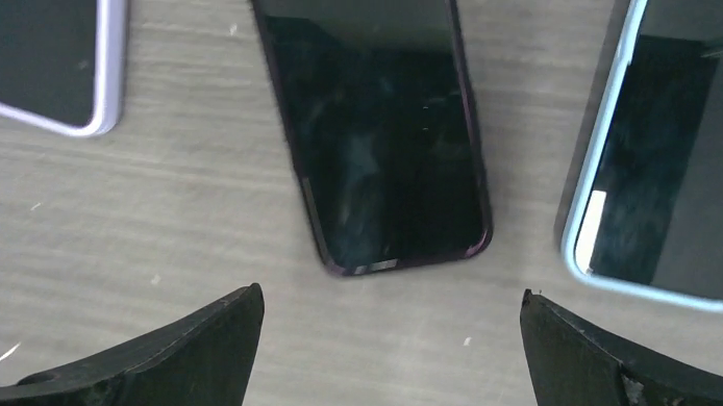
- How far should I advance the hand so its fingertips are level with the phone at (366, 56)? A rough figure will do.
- 3 inches
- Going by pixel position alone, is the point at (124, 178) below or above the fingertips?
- above
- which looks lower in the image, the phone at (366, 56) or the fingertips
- the fingertips
